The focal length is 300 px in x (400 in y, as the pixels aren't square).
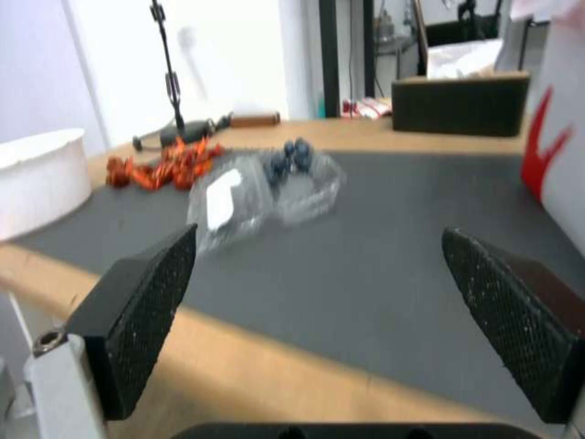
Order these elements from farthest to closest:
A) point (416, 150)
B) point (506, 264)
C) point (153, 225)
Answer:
point (416, 150) > point (153, 225) > point (506, 264)

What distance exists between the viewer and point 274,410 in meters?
0.195

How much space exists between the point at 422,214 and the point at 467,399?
0.202 meters

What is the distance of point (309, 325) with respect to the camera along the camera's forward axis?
247 millimetres

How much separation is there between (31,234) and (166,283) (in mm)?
540

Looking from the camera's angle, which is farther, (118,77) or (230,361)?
(118,77)

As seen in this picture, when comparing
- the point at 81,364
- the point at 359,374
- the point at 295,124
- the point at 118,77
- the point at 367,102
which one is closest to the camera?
the point at 81,364

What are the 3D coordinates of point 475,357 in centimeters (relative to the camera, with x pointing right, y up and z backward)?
(12.6, -7.0, -20.3)

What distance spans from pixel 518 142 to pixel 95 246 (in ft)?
2.231

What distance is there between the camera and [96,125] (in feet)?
3.997

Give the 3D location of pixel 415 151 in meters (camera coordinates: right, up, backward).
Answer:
(0.219, 0.096, -0.530)

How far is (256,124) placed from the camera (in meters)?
0.877

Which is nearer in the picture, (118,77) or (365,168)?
(365,168)

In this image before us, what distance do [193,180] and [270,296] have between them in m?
0.307

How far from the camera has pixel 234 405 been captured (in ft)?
0.684

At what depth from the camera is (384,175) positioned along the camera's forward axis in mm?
463

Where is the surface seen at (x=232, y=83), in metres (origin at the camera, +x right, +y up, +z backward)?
(-0.190, 0.322, -0.904)

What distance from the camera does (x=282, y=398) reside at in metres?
0.201

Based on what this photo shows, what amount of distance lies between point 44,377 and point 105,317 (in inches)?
0.56

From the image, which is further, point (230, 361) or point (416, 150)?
point (416, 150)

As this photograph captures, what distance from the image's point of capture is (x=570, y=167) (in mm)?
256

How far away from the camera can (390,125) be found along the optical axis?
69.8 cm

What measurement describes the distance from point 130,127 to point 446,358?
50.55 inches
